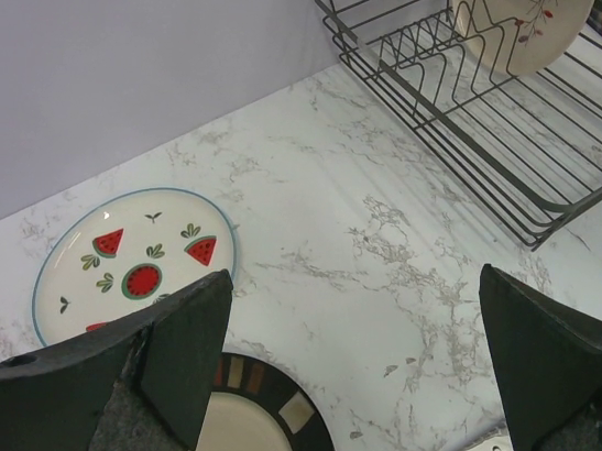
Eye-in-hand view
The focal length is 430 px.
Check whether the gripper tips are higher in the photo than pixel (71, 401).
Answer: Yes
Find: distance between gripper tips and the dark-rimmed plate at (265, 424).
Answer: 271 millimetres
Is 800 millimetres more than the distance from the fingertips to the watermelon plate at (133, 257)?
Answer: Yes
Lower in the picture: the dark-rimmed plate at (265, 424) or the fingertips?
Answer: The dark-rimmed plate at (265, 424)
